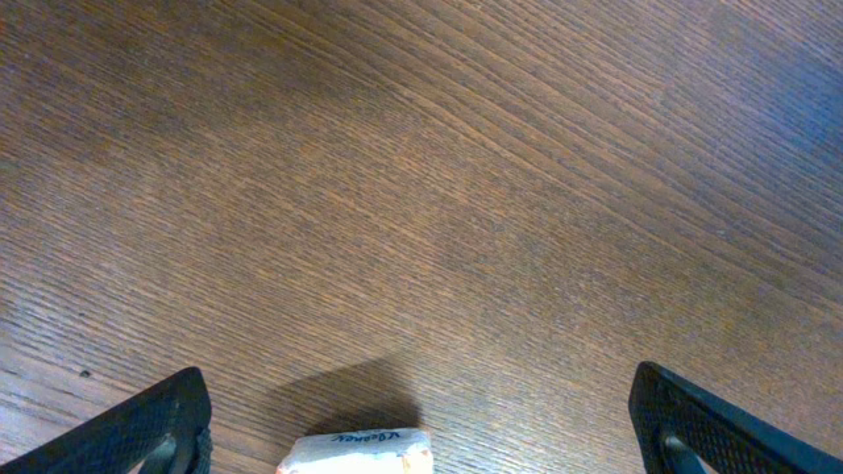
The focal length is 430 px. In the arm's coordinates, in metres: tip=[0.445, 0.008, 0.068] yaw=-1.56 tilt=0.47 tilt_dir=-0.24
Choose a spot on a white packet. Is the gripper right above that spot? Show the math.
White packet: at (376, 452)
Where the gripper would land: (396, 322)
Gap right in the image ≈ -0.008 m
Gap up in the image ≈ -0.041 m
Image right, in the arm's axes = (cos(yaw), sin(yaw)) = (cos(-1.56), sin(-1.56)) = (0.011, -1.000)
Image up, in the arm's axes = (-sin(yaw), cos(yaw)) = (1.000, 0.011)
Move = gap right * image right + gap up * image up = -0.008 * (0.011, -1.000) + (-0.041) * (1.000, 0.011) = (-0.041, 0.008) m
Target = tip + move = (0.445, 0.008) + (-0.041, 0.008) = (0.404, 0.016) m
Distance to move = sqrt((-0.041)^2 + 0.008^2) = 0.042 m
Lined up (within 0.02 m)? 0.042 >= 0.02, so no
